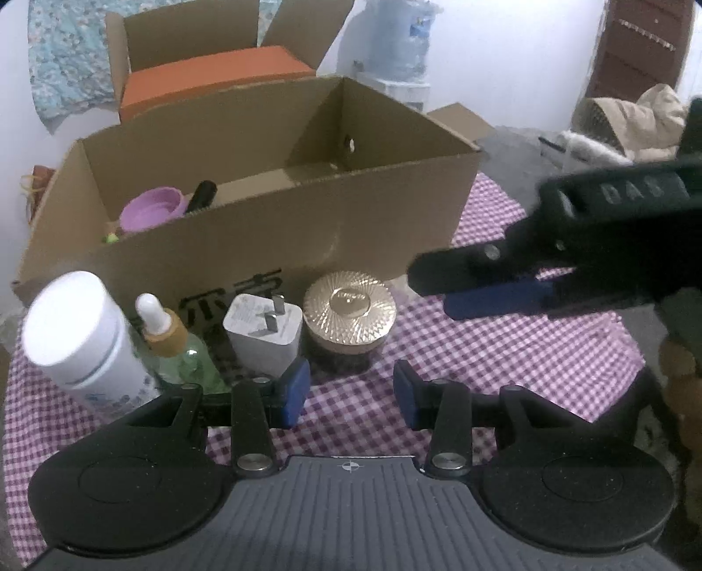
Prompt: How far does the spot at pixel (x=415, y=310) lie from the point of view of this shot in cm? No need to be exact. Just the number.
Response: 25

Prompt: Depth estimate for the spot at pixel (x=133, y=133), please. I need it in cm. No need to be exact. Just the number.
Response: 25

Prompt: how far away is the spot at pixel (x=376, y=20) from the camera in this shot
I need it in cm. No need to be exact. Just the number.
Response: 107

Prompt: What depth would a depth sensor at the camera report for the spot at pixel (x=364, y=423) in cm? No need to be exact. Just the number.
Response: 19

